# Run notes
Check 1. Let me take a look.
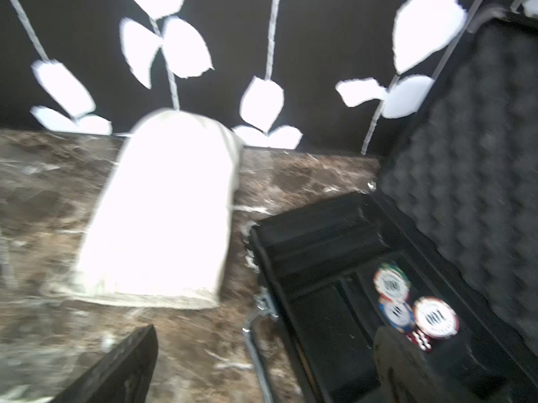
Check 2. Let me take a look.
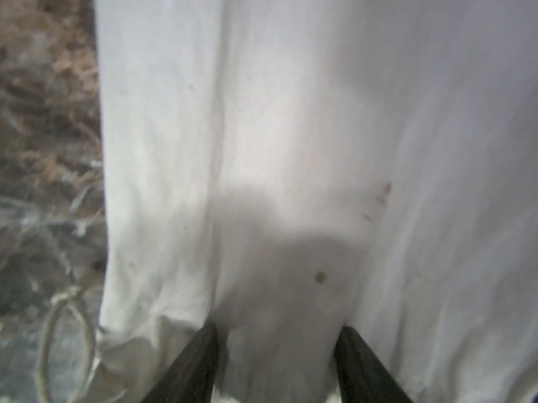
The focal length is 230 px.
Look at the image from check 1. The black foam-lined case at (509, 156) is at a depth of 222 mm.
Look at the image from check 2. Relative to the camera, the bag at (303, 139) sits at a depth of 88 mm.
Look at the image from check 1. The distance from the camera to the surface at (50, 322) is 231 mm.
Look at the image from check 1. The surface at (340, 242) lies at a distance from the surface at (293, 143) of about 255 mm.
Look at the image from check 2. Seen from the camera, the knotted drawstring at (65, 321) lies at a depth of 96 mm.
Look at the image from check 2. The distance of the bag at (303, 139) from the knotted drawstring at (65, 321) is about 121 mm.
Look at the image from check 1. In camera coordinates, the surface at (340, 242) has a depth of 310 mm.
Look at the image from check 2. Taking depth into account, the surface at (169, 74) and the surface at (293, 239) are 76 mm apart.
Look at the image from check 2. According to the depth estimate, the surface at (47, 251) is 95 mm from the camera.
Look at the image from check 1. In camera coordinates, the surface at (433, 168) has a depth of 285 mm.
